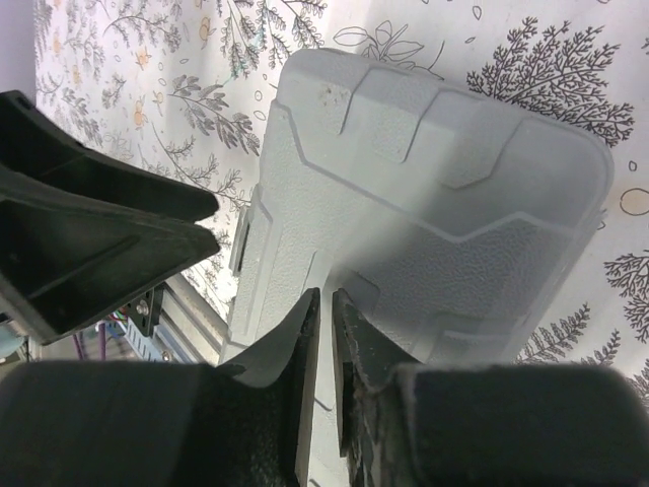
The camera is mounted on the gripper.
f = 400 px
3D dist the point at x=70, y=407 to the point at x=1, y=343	92.6 cm
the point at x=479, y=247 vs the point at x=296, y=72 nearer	the point at x=479, y=247
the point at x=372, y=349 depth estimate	8.7 cm
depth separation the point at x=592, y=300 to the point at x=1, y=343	58.8 cm
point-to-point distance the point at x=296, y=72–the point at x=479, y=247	8.7 cm
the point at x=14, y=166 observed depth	19.7 cm
